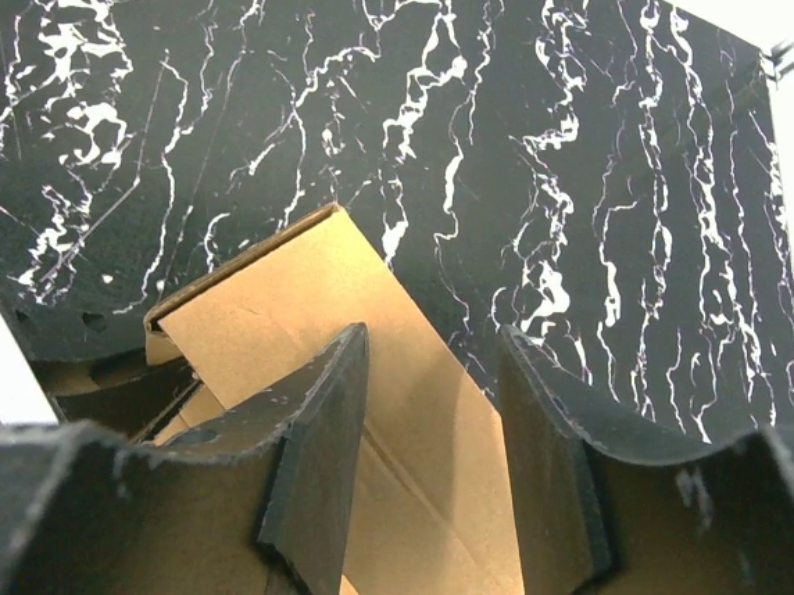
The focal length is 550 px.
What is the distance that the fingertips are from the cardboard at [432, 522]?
From the fingertips, the distance to the cardboard at [432, 522] comes to 5.4 cm.
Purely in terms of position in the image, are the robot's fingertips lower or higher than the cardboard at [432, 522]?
In the image, the robot's fingertips appear higher than the cardboard at [432, 522].
